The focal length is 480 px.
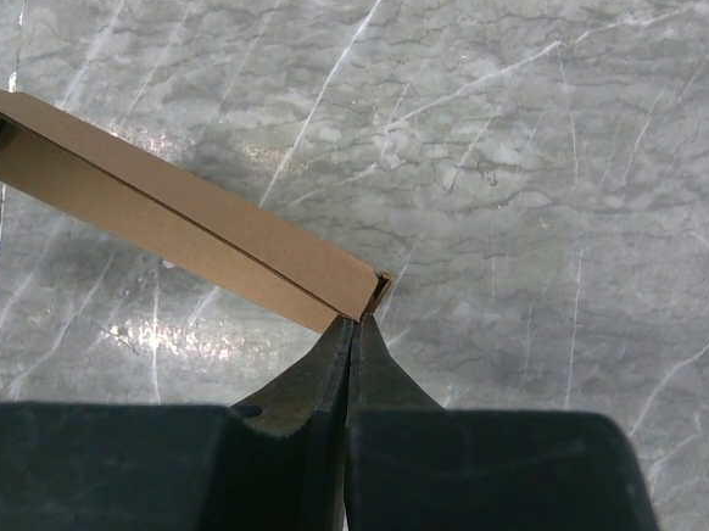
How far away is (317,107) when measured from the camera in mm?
229

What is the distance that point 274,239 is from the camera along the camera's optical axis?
0.487 feet

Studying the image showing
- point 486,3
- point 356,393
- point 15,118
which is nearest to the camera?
point 356,393

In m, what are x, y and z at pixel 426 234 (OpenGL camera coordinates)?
(0.035, 0.015, -0.231)

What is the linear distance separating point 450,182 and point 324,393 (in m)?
0.165

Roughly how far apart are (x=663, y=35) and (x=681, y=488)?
22.5cm

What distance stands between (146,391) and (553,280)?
0.207m

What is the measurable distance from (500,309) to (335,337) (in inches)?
5.30

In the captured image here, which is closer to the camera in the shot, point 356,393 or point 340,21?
point 356,393

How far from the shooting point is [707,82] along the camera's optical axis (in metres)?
0.225

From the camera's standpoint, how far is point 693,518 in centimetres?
23.7

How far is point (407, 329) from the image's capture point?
0.234 m

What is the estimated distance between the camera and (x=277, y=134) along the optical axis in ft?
0.755

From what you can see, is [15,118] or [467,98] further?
[467,98]

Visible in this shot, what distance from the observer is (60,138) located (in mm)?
143

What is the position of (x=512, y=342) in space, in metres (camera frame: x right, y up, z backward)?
(0.078, -0.038, -0.233)

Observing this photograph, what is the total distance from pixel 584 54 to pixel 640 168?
62 millimetres

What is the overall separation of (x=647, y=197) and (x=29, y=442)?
26.0cm

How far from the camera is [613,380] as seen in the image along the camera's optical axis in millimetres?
233

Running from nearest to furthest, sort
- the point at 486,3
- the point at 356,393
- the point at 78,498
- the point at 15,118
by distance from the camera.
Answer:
the point at 78,498 < the point at 356,393 < the point at 15,118 < the point at 486,3

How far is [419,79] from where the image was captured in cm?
22.7

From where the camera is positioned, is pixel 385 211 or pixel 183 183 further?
pixel 385 211

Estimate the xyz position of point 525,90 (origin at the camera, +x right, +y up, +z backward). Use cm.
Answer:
(8.2, 8.4, -22.7)
